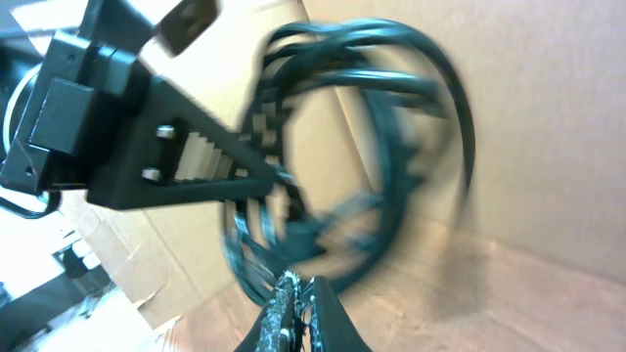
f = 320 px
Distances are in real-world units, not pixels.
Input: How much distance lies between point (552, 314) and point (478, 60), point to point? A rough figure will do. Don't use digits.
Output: Four hundred eleven millimetres.
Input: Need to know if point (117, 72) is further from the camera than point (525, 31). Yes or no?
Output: No.
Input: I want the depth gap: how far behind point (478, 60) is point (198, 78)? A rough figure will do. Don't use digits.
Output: Three hundred seventeen millimetres.
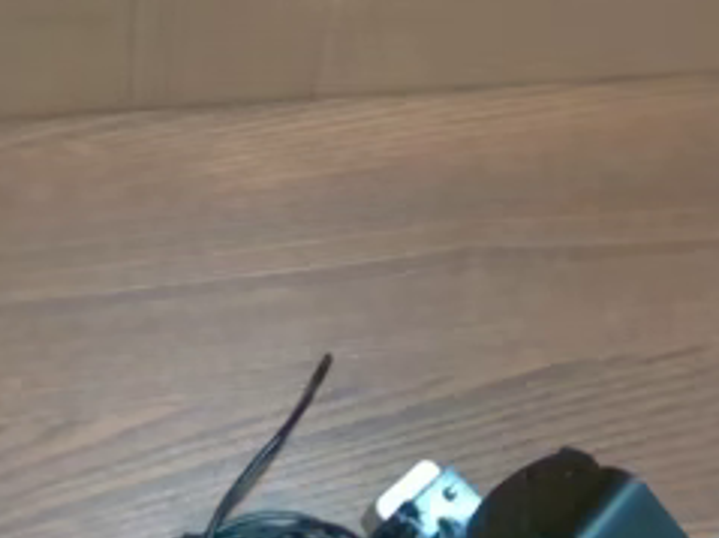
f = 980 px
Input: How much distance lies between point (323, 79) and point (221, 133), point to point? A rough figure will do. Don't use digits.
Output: Ninety-five millimetres.
